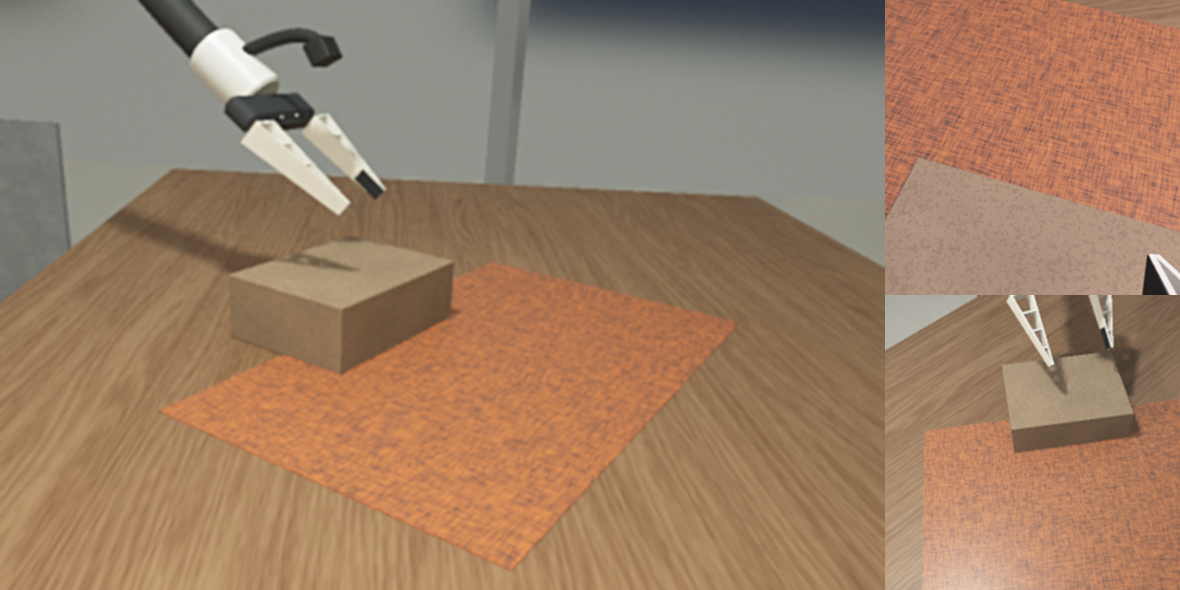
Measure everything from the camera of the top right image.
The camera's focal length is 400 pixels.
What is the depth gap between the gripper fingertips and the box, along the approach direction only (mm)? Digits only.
53
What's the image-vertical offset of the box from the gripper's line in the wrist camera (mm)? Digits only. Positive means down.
41
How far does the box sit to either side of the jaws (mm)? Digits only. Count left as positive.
-4
